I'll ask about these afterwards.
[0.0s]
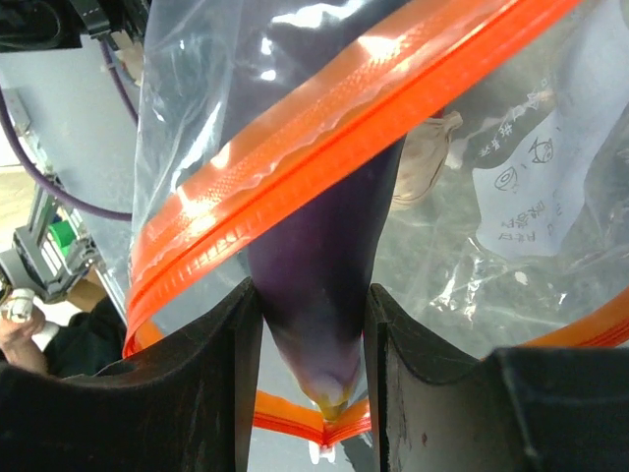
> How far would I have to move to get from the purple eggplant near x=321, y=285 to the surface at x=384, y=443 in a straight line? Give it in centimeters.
4.2
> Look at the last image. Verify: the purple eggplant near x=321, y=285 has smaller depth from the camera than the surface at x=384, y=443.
nope
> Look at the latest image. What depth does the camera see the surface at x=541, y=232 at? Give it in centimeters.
21.9
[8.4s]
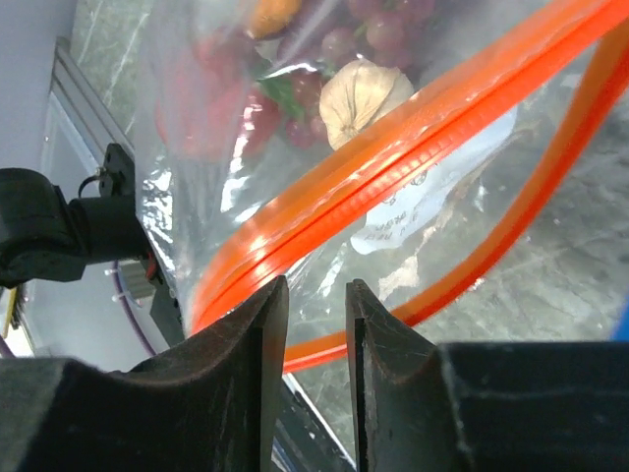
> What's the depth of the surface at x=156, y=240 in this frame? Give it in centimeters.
40.0
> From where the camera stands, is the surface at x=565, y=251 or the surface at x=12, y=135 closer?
surface at x=565, y=251
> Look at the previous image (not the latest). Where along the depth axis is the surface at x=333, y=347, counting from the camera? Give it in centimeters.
13.3
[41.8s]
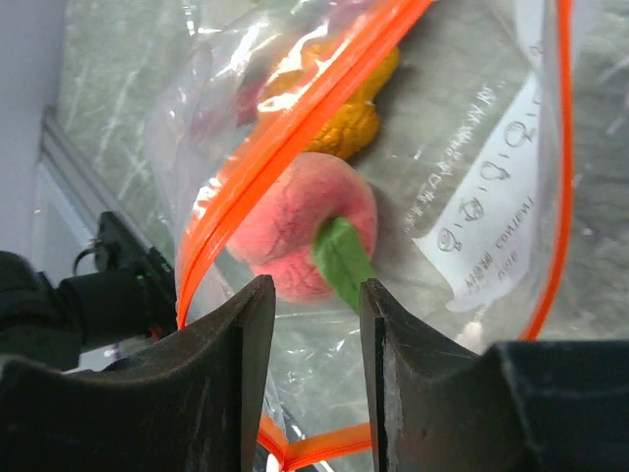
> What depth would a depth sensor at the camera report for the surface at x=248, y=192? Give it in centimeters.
13.0
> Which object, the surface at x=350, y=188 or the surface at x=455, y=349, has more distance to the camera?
surface at x=350, y=188
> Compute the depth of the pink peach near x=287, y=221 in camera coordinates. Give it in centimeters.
17.3
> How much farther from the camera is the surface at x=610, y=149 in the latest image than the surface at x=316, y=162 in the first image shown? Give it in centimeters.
6.4
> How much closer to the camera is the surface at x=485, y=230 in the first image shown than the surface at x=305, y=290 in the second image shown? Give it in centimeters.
5.7
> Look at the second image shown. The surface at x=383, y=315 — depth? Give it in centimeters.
10.2
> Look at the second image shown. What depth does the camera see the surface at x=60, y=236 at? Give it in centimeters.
33.8
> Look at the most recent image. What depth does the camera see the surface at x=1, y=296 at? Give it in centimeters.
28.4
